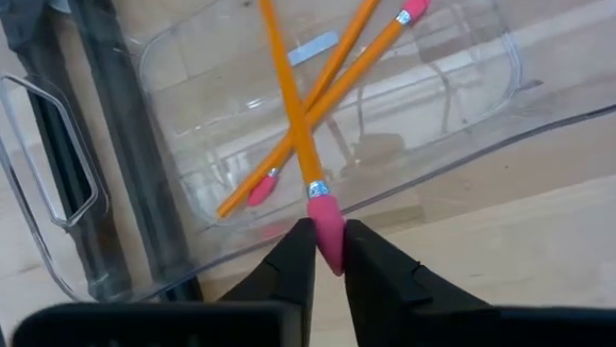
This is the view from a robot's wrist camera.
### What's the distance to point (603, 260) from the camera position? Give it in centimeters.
~19.8 cm

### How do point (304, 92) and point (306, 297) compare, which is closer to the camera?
point (306, 297)

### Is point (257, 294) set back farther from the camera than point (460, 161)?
no

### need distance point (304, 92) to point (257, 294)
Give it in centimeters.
~18.2 cm

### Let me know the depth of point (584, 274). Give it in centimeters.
~20.0 cm

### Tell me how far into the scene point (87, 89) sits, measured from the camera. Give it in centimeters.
~25.6 cm

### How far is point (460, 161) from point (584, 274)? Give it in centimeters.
~9.5 cm

